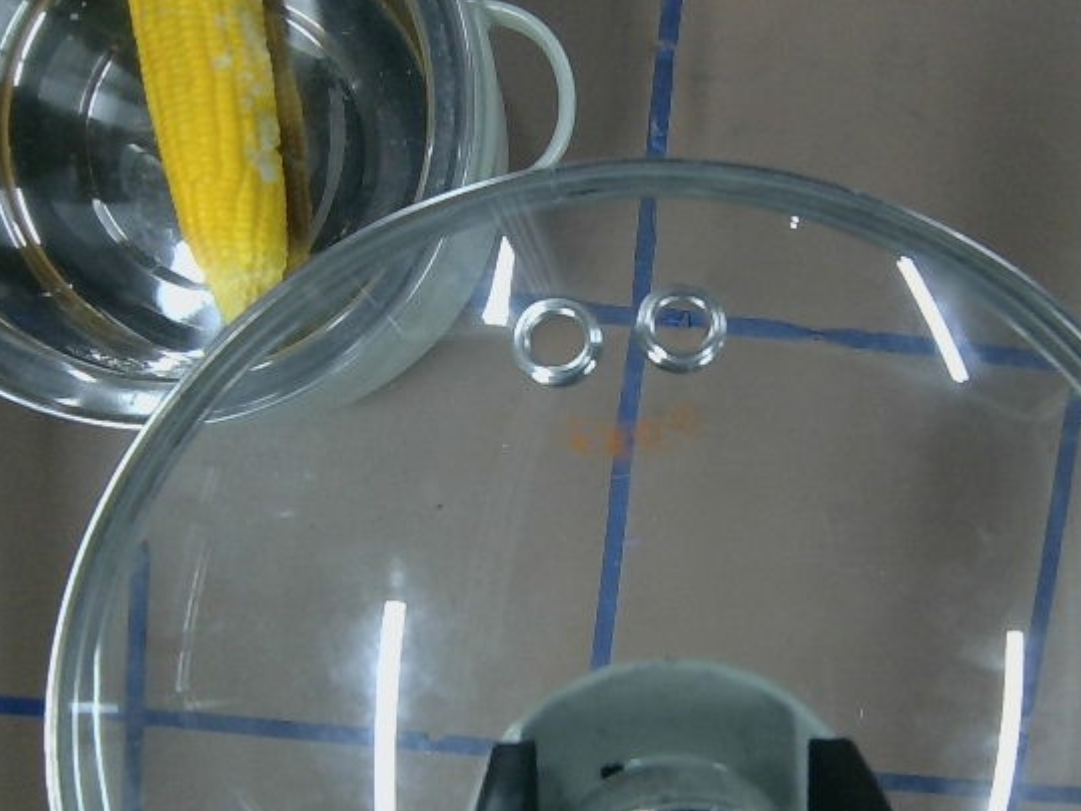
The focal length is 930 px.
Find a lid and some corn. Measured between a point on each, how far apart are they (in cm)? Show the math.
Lid: pixel (805, 447), depth ≈ 48.1 cm
Corn: pixel (201, 25), depth ≈ 36.7 cm
Difference in the image plane ≈ 31.2 cm
Depth difference = 48.1 - 36.7 = 11.4 cm
Straight-line distance = sqrt(difference in the image plane^2 + depth difference^2) = sqrt(31.2^2 + 11.4^2) = 33.2 cm
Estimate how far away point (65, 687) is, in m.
0.181
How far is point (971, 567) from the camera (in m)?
0.497
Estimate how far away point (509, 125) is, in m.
0.468
